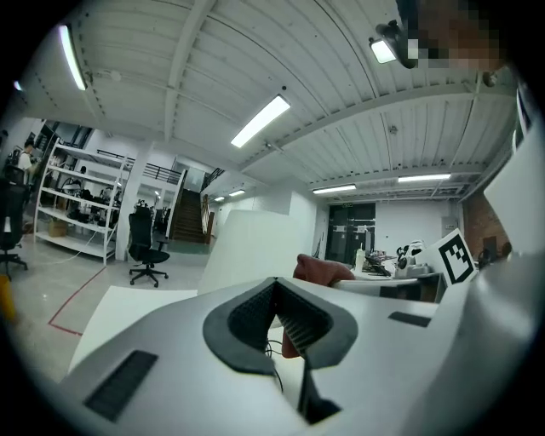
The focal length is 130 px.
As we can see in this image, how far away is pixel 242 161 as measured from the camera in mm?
3269

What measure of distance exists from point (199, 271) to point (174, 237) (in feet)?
8.768

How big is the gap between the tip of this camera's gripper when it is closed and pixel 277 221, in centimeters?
11.7

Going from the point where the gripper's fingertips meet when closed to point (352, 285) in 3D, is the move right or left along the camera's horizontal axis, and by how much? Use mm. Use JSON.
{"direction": "right", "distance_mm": 86}

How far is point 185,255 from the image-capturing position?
2.810 m

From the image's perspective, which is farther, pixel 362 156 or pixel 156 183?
pixel 156 183

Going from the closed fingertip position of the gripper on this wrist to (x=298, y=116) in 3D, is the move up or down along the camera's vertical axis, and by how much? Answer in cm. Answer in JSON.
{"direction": "up", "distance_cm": 162.7}

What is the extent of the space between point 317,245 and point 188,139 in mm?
5057

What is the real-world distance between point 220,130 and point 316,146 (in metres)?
1.944

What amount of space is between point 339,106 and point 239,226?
215.9 cm

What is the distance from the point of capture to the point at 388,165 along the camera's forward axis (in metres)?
2.213

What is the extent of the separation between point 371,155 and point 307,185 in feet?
7.028

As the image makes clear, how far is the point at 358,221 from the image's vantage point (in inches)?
160.51

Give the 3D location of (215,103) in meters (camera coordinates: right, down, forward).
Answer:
(-0.908, -1.798, 1.533)

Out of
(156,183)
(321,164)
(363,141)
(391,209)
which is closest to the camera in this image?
(363,141)

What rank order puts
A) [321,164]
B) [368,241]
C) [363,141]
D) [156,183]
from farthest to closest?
[156,183] > [321,164] > [363,141] > [368,241]

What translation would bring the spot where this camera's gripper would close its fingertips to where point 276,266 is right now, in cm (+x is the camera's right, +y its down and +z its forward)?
(-0.3, 2.6, 8.6)

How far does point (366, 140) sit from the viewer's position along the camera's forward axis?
1.816 meters

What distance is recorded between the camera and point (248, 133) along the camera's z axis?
1.681 meters

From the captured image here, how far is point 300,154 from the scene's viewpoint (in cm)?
265.9

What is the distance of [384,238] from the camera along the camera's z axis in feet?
11.262

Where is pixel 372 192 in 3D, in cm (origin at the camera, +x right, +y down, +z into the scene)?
(303.0, -75.8, 331.3)

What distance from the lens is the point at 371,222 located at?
376.4 centimetres

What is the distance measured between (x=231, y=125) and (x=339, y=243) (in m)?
4.898

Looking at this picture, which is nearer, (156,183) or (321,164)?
(321,164)

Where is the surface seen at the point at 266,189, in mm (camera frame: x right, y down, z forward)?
(-249, -951, 4385)

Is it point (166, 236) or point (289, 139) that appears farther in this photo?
point (166, 236)
